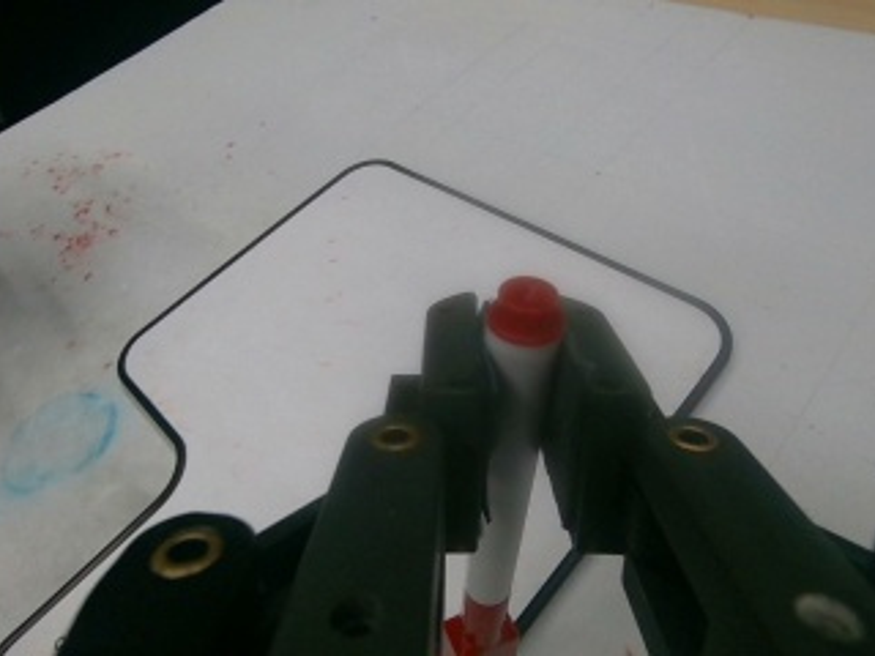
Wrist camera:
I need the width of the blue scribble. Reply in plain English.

Maybe 48 millimetres.

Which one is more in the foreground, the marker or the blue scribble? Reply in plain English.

The marker is the nearer one.

